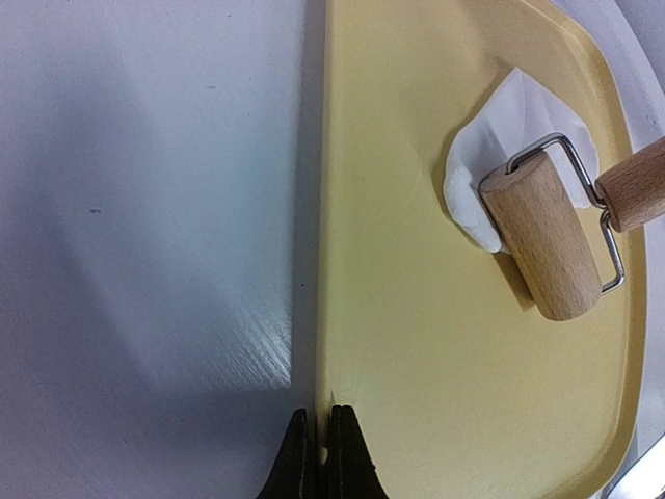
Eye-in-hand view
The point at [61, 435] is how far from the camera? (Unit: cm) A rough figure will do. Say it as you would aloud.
seven centimetres
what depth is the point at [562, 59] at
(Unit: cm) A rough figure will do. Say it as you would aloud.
seventeen centimetres
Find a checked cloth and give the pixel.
no checked cloth in this image
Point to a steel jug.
steel jug not visible
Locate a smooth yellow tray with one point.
[416, 396]
